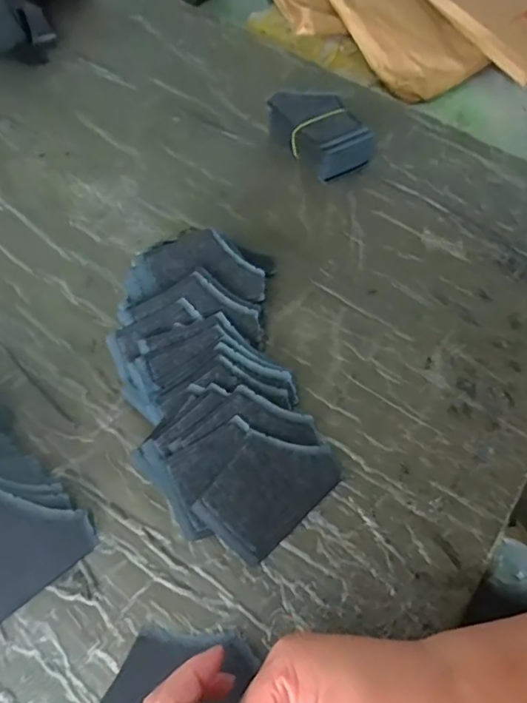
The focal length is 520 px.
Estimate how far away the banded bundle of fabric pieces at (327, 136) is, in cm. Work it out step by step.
Endpoints: (280, 91), (357, 168)
Real size ≈ 12.3 cm
Size in the image = √((357 − 280)² + (168 − 91)²) = 109 px
Depth = focal length × real size ÷ size in the image = 520 × 12.3 ÷ 109 = 58.7 cm
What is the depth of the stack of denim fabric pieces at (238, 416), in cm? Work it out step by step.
Endpoints: (153, 246), (268, 555)
Real size ≈ 27.3 cm
Size in the image = √((268 − 153)² + (555 − 246)²) = 330 px
Depth = focal length × real size ÷ size in the image = 520 × 27.3 ÷ 330 = 43.0 cm
